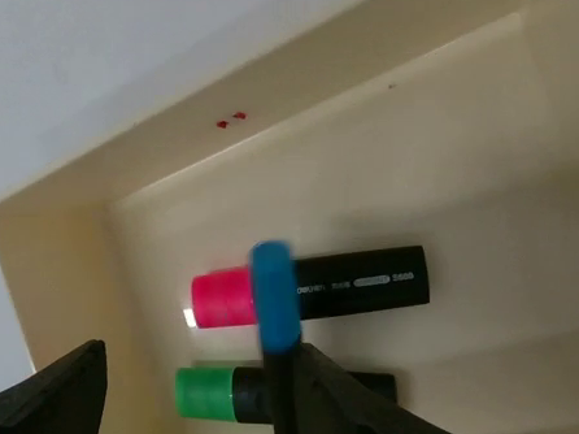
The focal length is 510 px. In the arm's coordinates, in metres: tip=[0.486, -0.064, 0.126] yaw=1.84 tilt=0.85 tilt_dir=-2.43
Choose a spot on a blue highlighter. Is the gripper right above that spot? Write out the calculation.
Blue highlighter: pixel (271, 260)
Going straight down, the gripper lands at: (254, 327)
Gap right in the picture ≈ 0.005 m
Gap up in the picture ≈ 0.025 m
Picture right, in the arm's axes = (cos(yaw), sin(yaw)) = (cos(1.84), sin(1.84)) = (-0.266, 0.964)
Picture up, in the arm's axes = (-sin(yaw), cos(yaw)) = (-0.964, -0.266)
Move = gap right · picture right + gap up · picture up = 0.005 · (-0.266, 0.964) + 0.025 · (-0.964, -0.266) = (-0.025, -0.002) m
Target = tip + move = (0.486, -0.064) + (-0.025, -0.002) = (0.461, -0.066) m
Length of the move = √((-0.025)² + (-0.002)²) = 0.025 m
Lined up (within 0.02 m)? 0.025 ≥ 0.02, so no
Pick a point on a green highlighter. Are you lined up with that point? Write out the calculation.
Green highlighter: pixel (210, 393)
Going straight down, the gripper lands at: (254, 327)
Gap right in the picture ≈ -0.040 m
Gap up in the picture ≈ -0.043 m
Picture right, in the arm's axes = (cos(yaw), sin(yaw)) = (cos(1.84), sin(1.84)) = (-0.266, 0.964)
Picture up, in the arm's axes = (-sin(yaw), cos(yaw)) = (-0.964, -0.266)
Move = gap right · picture right + gap up · picture up = -0.040 · (-0.266, 0.964) + (-0.043) · (-0.964, -0.266) = (0.052, -0.027) m
Target = tip + move = (0.486, -0.064) + (0.052, -0.027) = (0.538, -0.091) m
Length of the move = √(0.052² + (-0.027)²) = 0.059 m
Lined up (within 0.02 m)? 0.059 ≥ 0.02, so no
